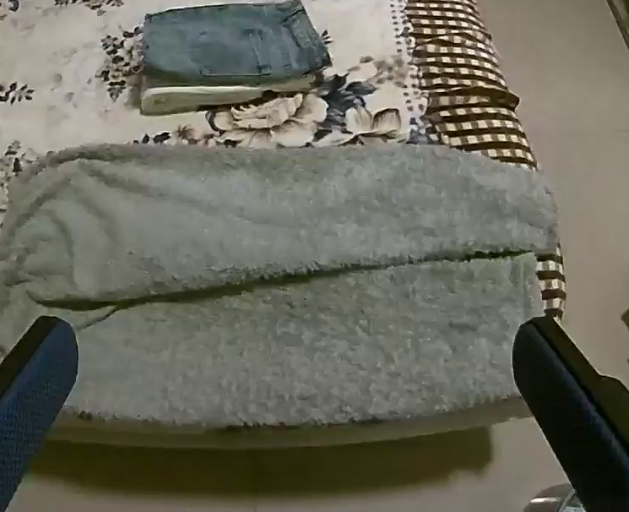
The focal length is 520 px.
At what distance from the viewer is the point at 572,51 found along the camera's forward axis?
1713 mm

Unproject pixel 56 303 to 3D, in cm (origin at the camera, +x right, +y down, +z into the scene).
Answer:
(-37.6, 8.2, 71.2)

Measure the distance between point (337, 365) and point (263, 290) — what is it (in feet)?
0.47

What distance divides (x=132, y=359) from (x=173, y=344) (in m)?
0.06

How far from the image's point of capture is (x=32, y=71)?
0.88m

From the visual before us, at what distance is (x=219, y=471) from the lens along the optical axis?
3.491ft

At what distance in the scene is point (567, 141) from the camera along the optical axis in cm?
153.3

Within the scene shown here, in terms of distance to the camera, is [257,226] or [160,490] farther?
[160,490]

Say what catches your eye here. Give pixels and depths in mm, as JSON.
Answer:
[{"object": "grey towel", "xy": [264, 264], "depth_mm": 718}]

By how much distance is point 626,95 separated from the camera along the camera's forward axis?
1629 mm

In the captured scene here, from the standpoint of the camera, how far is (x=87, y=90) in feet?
2.83

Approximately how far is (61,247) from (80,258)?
4.0 centimetres

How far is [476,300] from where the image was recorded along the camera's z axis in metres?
0.73

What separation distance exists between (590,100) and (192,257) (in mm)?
1541

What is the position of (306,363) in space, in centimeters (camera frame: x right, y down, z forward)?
(-1.1, 14.6, 70.4)

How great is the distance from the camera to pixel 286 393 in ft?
2.25

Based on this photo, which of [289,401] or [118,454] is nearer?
[289,401]

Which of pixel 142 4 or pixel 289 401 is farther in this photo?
pixel 142 4
